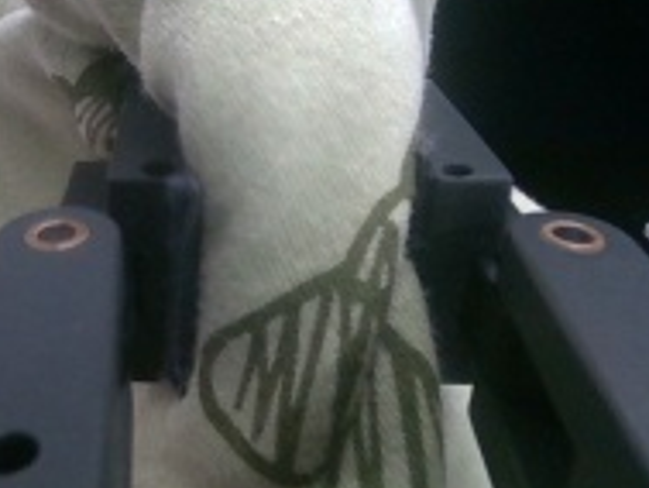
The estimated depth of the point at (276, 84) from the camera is 8.2 cm.
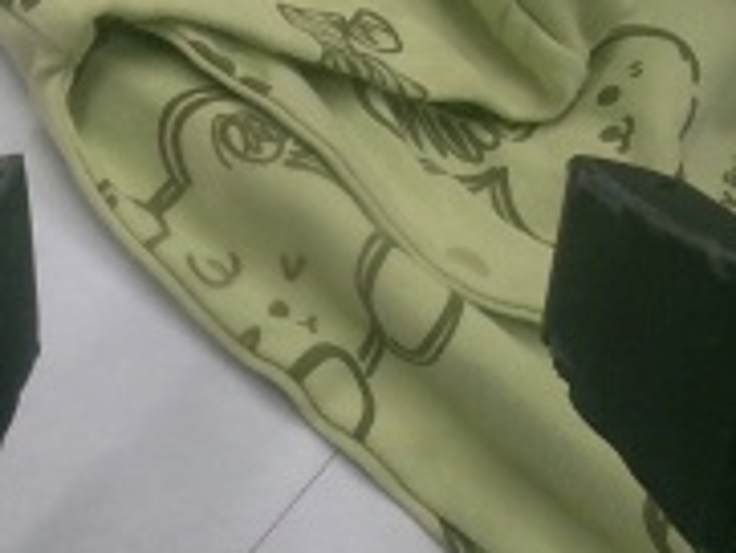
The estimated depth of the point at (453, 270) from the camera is 18.2 cm.
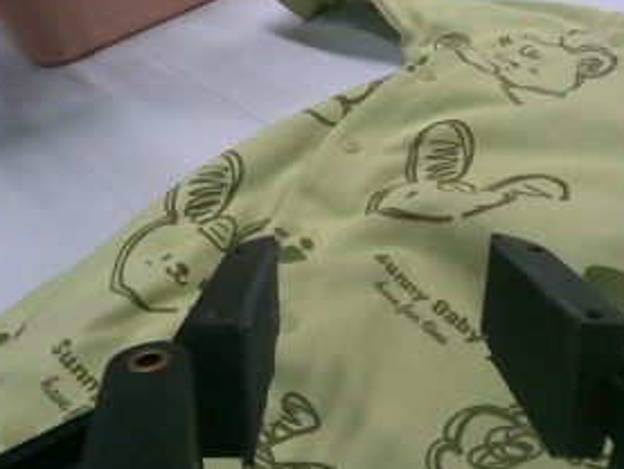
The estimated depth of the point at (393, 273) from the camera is 19.1 cm.
